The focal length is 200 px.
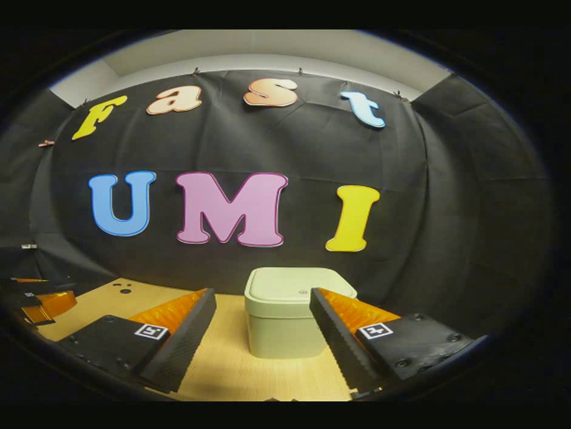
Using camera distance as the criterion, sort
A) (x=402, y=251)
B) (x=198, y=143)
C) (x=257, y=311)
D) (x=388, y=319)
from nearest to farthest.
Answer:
(x=388, y=319) < (x=257, y=311) < (x=198, y=143) < (x=402, y=251)

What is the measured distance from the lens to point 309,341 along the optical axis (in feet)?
1.131

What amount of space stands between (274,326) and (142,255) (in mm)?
609

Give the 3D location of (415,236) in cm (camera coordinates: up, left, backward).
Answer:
(-9.9, -57.6, -69.8)

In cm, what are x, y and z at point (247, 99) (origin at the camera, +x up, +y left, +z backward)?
(47.8, 12.2, -58.0)

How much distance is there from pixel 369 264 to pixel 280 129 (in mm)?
671

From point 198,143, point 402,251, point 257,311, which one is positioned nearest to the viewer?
point 257,311

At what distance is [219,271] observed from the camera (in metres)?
0.641

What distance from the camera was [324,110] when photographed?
621mm

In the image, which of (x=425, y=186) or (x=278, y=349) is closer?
(x=278, y=349)

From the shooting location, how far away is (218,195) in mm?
577

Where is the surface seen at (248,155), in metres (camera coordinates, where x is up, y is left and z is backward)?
(0.215, 0.114, -0.581)

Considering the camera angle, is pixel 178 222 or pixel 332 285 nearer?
pixel 332 285

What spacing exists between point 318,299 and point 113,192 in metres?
0.794

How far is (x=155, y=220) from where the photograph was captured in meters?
0.563

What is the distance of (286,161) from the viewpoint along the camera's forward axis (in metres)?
0.605

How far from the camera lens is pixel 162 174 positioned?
1.780ft

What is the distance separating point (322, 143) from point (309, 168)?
0.392 feet

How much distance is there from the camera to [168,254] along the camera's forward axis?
1.970ft

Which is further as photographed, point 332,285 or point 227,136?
point 227,136

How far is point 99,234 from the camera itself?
535mm

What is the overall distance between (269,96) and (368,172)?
0.474 meters

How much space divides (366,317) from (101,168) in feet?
3.020
